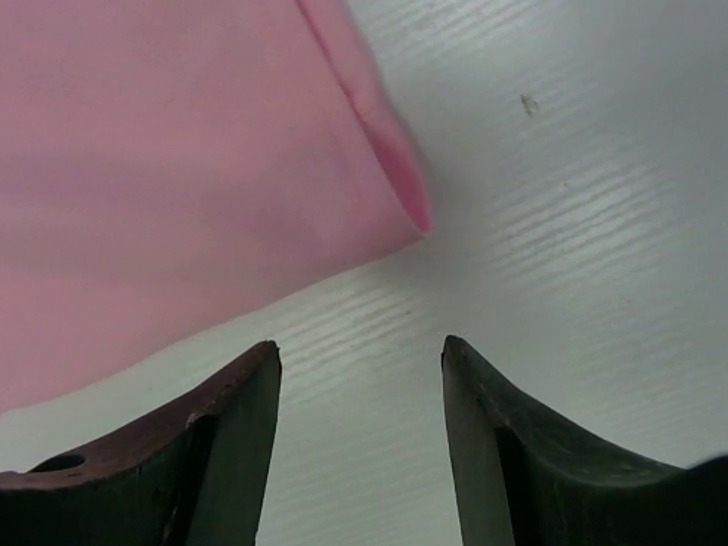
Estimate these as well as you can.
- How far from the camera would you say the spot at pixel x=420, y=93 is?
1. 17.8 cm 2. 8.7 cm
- 1. 17.8 cm
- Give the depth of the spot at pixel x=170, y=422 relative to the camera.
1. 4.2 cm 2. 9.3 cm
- 2. 9.3 cm
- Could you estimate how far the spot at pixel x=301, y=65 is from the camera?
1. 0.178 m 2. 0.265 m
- 1. 0.178 m
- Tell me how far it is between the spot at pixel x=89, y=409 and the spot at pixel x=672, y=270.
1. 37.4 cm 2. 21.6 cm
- 2. 21.6 cm
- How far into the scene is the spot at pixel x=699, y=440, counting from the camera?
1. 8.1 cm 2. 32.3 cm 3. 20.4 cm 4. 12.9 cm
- 3. 20.4 cm
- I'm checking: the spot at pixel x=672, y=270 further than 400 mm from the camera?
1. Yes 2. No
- 2. No
